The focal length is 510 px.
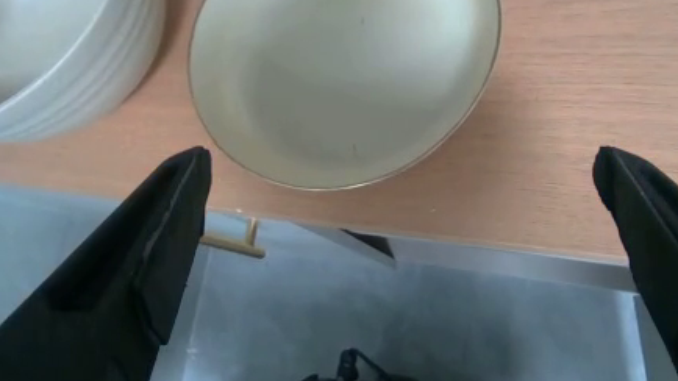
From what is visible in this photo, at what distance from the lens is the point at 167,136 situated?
281 mm

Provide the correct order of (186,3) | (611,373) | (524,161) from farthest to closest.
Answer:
(611,373) → (186,3) → (524,161)

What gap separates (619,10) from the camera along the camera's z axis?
22.9 cm

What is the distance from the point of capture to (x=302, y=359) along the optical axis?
1.00 metres

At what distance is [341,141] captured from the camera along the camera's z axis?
247mm

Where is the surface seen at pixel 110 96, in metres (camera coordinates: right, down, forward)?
(-0.116, -0.048, 0.263)

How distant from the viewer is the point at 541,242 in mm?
210

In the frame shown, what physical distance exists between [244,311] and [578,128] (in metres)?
0.92

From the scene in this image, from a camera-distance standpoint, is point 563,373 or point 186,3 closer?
point 186,3

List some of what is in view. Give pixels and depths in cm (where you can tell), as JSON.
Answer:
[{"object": "shallow cream bowl", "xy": [346, 39], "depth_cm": 26.5}, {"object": "deep white ribbed bowl", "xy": [10, 2]}]

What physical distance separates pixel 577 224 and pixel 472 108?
0.215 ft

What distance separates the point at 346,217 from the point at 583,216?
0.10 metres

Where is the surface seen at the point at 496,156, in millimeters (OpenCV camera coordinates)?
(71, -15, 226)

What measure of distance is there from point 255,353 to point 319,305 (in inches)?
6.64

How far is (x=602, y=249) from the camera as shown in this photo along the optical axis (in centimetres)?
20.2

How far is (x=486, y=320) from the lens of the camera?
88.8 cm

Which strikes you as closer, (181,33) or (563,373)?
(181,33)

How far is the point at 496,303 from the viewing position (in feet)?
2.90
